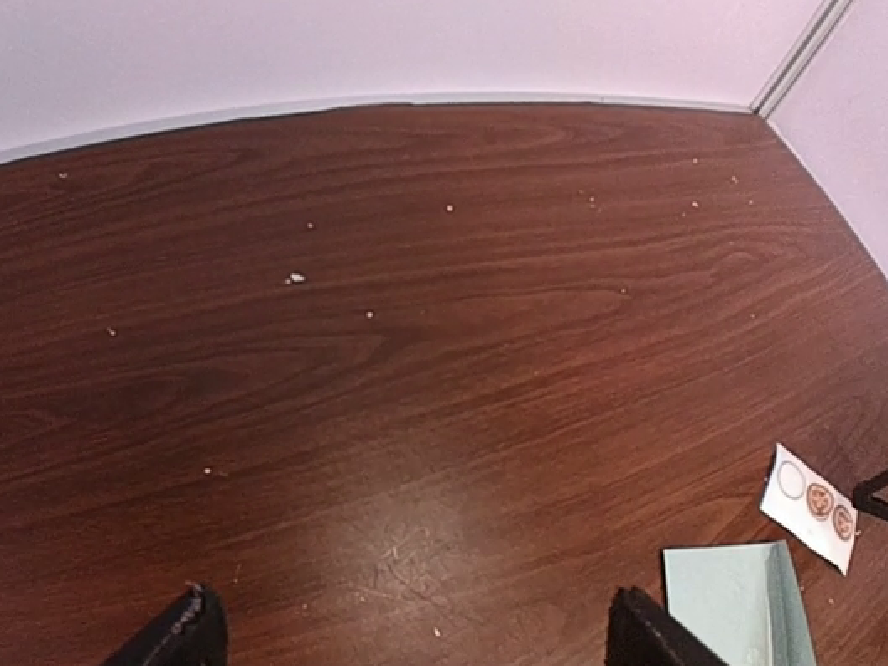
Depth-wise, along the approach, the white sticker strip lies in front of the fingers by 0.214 m.
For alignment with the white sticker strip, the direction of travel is right.
